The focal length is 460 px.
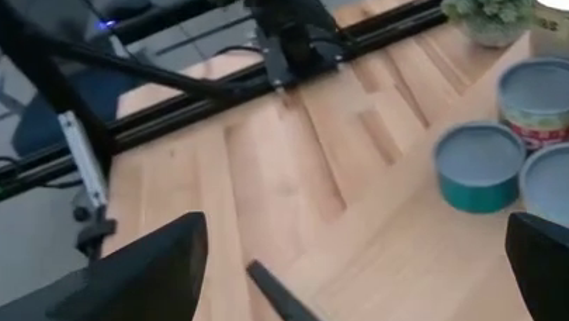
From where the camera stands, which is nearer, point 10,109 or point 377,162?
point 377,162

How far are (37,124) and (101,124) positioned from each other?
1.06m

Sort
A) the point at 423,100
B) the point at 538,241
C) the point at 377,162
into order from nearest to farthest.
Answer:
the point at 538,241 < the point at 377,162 < the point at 423,100

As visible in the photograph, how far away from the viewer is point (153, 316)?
8.1 centimetres

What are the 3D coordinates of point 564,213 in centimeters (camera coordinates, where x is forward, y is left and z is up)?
(24.8, -16.1, -3.0)

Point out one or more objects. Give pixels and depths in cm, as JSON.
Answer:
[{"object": "shelf", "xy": [354, 233], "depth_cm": 35.1}]

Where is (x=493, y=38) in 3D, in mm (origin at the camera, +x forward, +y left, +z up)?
(622, -299, 174)

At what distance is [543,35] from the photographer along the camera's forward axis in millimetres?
315

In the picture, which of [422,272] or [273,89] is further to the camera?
[273,89]

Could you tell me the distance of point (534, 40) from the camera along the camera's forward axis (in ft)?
1.06

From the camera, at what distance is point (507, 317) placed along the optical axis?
0.27 meters

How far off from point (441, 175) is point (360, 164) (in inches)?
10.68

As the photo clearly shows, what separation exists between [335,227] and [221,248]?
254mm

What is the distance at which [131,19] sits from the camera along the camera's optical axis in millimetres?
1011

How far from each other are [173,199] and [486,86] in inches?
17.86

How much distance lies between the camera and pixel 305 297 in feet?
1.08

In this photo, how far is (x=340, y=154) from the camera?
0.62 metres

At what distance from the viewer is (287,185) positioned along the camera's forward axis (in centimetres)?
61.6
